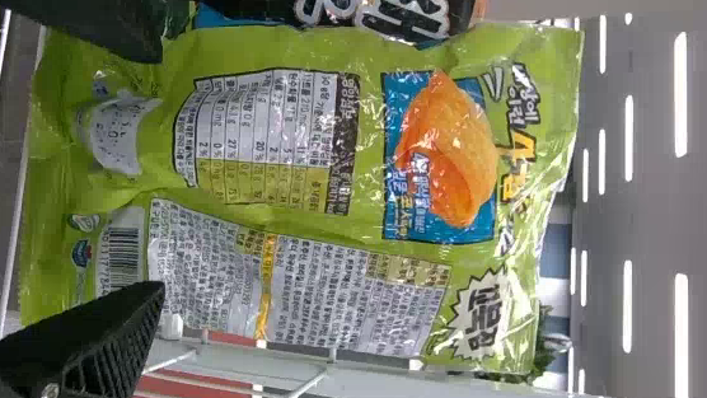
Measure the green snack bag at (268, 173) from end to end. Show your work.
Physical size ≈ 22.8 cm
Edge pixels: (31, 150), (551, 202)
Size in pixels = √((551 − 31)² + (202 − 150)²) = 523 px
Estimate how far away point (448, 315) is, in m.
0.22
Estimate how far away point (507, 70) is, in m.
0.21
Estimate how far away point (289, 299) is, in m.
0.21
